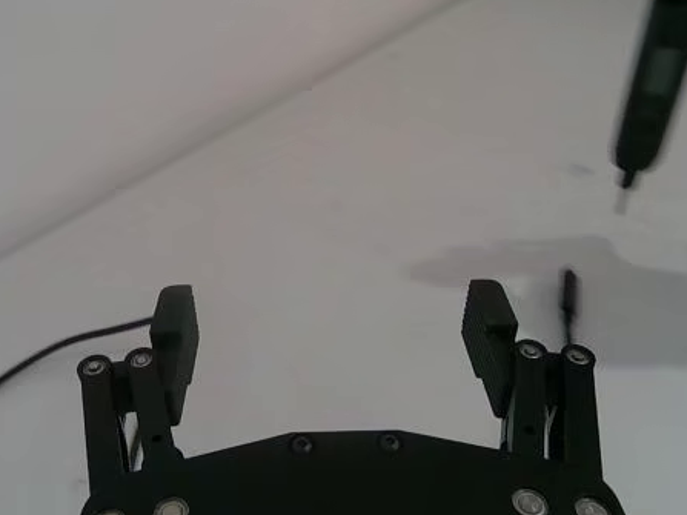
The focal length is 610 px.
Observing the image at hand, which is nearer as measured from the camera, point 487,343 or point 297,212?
point 487,343

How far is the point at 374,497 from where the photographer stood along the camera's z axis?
0.359ft

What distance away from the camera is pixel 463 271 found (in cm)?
43.5

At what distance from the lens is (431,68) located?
0.71 metres

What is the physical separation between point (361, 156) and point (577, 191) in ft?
0.67

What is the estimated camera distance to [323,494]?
11.0 centimetres

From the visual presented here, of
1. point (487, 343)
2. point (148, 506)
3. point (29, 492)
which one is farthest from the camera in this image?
point (29, 492)

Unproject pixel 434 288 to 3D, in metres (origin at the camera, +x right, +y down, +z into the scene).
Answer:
(0.063, 0.022, 0.430)

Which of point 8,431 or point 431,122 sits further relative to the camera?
point 431,122

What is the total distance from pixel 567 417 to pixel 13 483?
0.35m

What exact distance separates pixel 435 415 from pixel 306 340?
10.7cm

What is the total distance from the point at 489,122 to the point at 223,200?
0.26m

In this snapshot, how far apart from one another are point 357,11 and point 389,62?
72 millimetres

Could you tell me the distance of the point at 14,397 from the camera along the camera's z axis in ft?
1.34

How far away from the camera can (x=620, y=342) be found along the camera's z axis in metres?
0.36

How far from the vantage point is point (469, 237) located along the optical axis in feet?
1.51

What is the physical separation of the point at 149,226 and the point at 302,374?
237 millimetres

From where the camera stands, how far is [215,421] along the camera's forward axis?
14.48 inches

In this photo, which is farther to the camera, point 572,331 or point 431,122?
point 431,122

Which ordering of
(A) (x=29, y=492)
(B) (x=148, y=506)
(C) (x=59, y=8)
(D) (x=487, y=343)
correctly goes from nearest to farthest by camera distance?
(B) (x=148, y=506) < (D) (x=487, y=343) < (A) (x=29, y=492) < (C) (x=59, y=8)

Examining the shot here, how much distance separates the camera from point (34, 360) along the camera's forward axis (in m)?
0.43

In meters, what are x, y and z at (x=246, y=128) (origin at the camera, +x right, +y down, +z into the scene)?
(-0.108, -0.143, 0.669)

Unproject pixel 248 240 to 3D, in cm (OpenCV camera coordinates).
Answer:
(-8.1, -1.4, 51.2)
